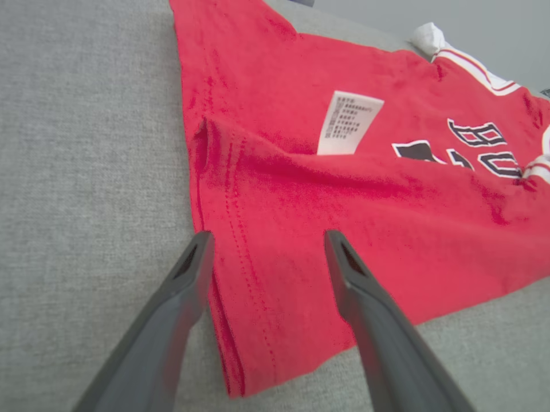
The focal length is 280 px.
sensor-to-pixel (285, 222) distance: 13.8 centimetres
lens-to-pixel (223, 360) distance: 10.8 centimetres
true distance pixel (285, 222) to pixel (412, 315): 8.0 centimetres
deeper object, pixel (412, 315) vs pixel (442, 190): Pixel (442, 190)
more distant of pixel (197, 368) / pixel (156, 149): Pixel (156, 149)
camera depth of pixel (546, 254): 19.4 centimetres
d(pixel (156, 149), pixel (197, 368)): 9.7 centimetres
